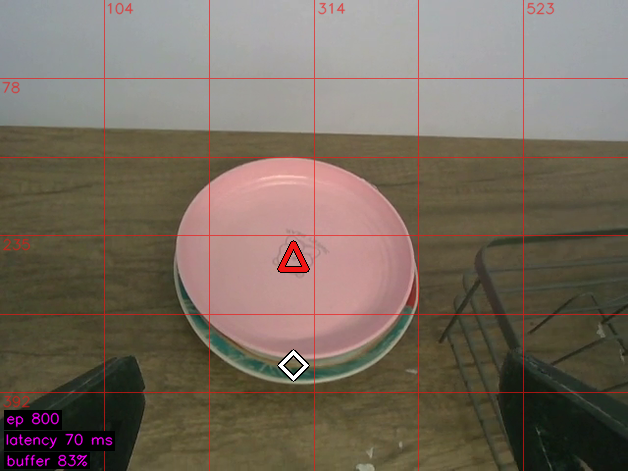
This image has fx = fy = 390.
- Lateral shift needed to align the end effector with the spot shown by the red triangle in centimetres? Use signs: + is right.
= -2
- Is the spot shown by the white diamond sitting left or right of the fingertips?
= left
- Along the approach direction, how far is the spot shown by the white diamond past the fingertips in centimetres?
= 14
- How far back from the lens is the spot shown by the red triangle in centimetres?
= 34
